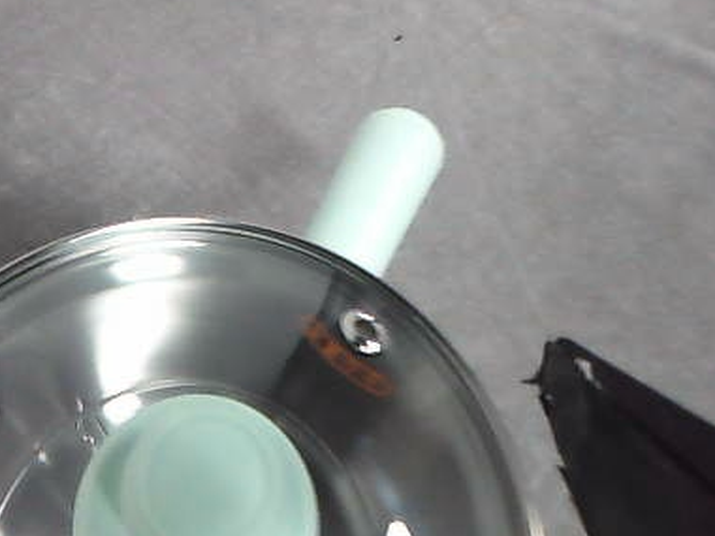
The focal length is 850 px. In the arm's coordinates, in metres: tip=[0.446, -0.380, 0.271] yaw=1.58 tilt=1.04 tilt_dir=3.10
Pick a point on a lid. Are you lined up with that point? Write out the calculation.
Lid: pixel (296, 365)
Where the gripper would land if lowered vertically: (250, 499)
Offset right in the picture ≈ 0.017 m
Offset up in the picture ≈ 0.056 m
Picture right, in the arm's axes = (cos(yaw), sin(yaw)) = (cos(1.58), sin(1.58)) = (-0.009, 1.000)
Picture up, in the arm's axes = (-sin(yaw), cos(yaw)) = (-1.000, -0.009)
Move = offset right × picture right + offset up × picture up = 0.017 × (-0.009, 1.000) + 0.056 × (-1.000, -0.009) = (-0.056, 0.016) m
Target = tip + move = (0.446, -0.380) + (-0.056, 0.016) = (0.390, -0.364) m
Length of the move = √((-0.056)² + 0.016²) = 0.058 m
Lined up (within 0.02 m)? 0.058 ≥ 0.02, so no
